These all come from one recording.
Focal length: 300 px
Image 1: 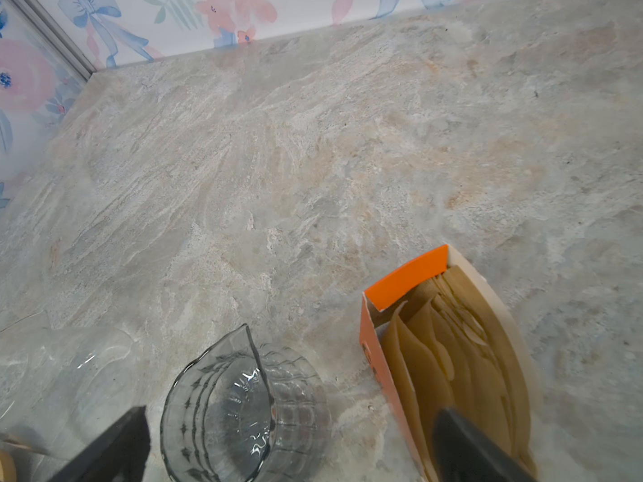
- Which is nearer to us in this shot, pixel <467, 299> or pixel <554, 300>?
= pixel <467, 299>
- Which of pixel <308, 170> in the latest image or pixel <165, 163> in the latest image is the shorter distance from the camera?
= pixel <308, 170> in the latest image
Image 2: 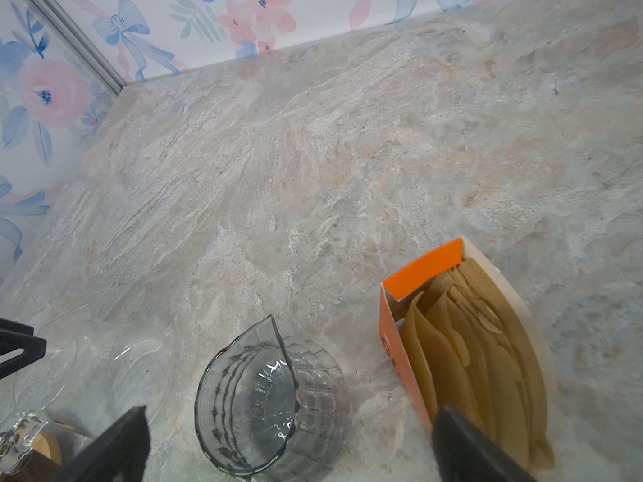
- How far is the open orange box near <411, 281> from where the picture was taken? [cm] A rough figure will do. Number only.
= 18
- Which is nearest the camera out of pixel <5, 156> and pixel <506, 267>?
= pixel <506, 267>
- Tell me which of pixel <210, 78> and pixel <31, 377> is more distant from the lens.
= pixel <210, 78>
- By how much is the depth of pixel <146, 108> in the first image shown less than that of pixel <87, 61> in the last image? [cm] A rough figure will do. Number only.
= 14
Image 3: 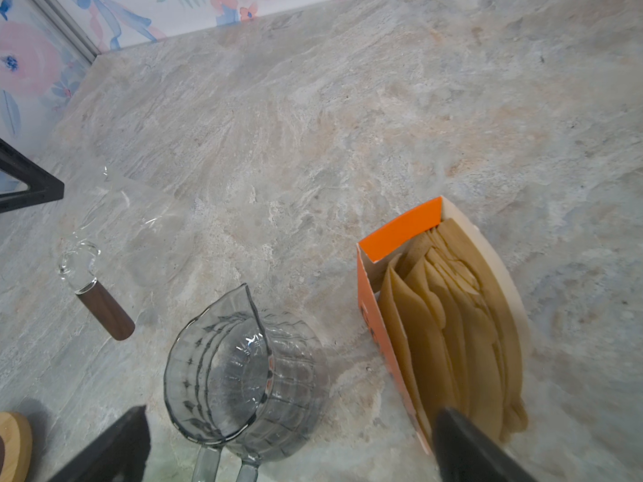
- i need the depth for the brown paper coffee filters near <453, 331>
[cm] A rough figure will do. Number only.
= 17
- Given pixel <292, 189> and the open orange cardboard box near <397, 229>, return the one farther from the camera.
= pixel <292, 189>
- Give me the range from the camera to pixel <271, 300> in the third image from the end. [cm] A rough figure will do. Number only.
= 31
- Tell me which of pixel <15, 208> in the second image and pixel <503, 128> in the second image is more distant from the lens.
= pixel <15, 208> in the second image
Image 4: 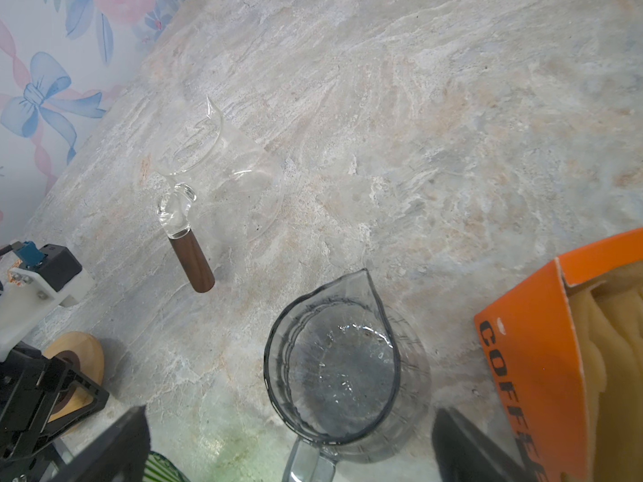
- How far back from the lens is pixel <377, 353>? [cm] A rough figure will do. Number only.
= 25
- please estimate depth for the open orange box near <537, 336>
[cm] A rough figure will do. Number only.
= 16
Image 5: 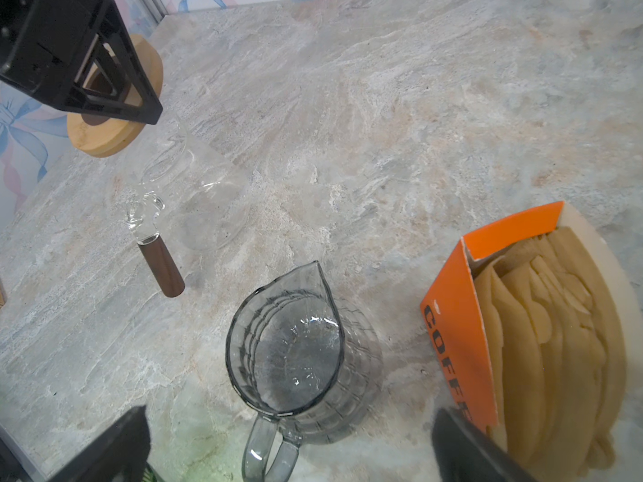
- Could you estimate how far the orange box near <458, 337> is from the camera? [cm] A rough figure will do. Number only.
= 19
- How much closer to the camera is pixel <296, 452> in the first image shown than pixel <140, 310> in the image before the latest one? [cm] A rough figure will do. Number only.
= 14
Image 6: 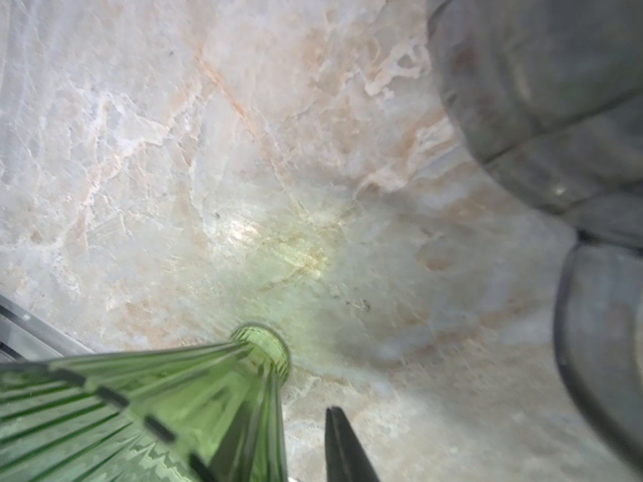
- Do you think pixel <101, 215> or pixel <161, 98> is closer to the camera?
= pixel <161, 98>
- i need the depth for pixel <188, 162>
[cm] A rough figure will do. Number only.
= 12
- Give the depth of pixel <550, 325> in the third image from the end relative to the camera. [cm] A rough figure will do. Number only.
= 14
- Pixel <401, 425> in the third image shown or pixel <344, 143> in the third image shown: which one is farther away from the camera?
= pixel <344, 143> in the third image shown
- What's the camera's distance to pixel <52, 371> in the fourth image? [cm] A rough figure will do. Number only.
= 23
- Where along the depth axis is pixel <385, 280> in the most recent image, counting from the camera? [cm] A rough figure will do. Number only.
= 11
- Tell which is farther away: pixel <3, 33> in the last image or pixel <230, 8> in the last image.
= pixel <3, 33> in the last image
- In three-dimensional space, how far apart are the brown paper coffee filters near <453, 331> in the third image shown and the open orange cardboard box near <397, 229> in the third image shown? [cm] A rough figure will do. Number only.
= 6
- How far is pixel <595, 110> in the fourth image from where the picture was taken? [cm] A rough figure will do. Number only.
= 29
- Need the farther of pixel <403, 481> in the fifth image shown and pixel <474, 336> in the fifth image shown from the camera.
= pixel <403, 481> in the fifth image shown
